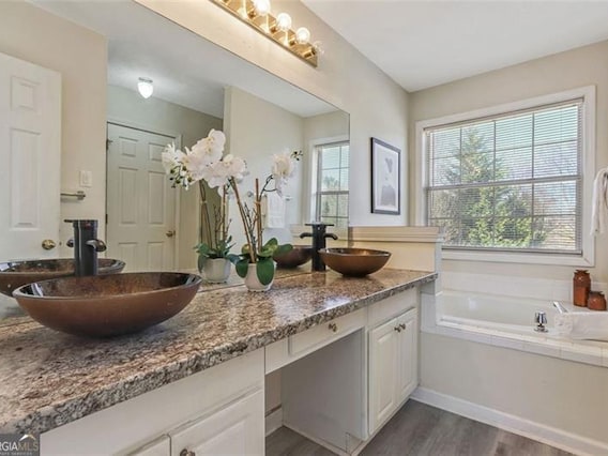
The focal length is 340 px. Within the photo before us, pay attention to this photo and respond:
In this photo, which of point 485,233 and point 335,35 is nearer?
point 335,35

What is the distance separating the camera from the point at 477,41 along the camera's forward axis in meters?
2.54

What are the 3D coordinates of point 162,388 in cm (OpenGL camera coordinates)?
(-31, -35, -75)

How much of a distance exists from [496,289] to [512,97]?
1.71 metres

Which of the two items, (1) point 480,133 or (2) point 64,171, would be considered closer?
(2) point 64,171

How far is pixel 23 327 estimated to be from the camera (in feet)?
3.02

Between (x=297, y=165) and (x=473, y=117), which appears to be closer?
(x=297, y=165)

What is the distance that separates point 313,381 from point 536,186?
8.36ft

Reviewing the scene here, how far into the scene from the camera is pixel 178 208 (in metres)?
1.36

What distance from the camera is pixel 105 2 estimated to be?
1.18m

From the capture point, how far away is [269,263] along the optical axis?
1435mm

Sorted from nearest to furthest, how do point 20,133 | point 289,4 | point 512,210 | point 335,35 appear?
1. point 20,133
2. point 289,4
3. point 335,35
4. point 512,210

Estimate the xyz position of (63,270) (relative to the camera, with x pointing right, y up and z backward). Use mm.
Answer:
(-745, -131, -1075)

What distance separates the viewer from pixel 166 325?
3.09 feet

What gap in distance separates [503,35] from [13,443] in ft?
10.6

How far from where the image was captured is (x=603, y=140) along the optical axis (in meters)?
2.52

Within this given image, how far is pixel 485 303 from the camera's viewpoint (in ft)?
9.49

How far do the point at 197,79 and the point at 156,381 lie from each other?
126 centimetres

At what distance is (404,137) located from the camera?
3.45 metres

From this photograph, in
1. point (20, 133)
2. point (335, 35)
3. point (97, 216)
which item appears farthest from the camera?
point (335, 35)

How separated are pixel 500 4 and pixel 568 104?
116 centimetres

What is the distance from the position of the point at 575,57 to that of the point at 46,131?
11.5 feet

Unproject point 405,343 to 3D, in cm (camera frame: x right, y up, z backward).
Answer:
(60, -67, -196)
